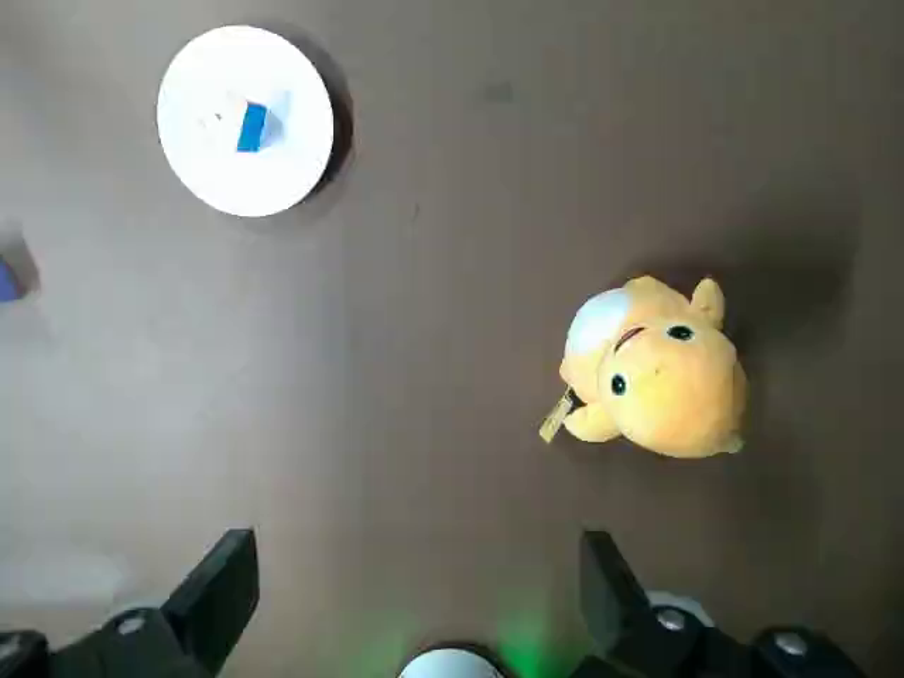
Estimate the white plate at <213, 170>'s real width, not how big it looks in the image. Round it.
Answer: 0.19 m.
What's the depth to the white plate at <213, 170>? Round it.
Answer: 0.58 m.
How far off is the yellow plush duck at <653, 370> from whoever took this picture? Round it.
Answer: 0.40 m.
Find the distance between the white plate at <213, 170> and the yellow plush duck at <653, 370>. Round it.
Answer: 0.48 m.
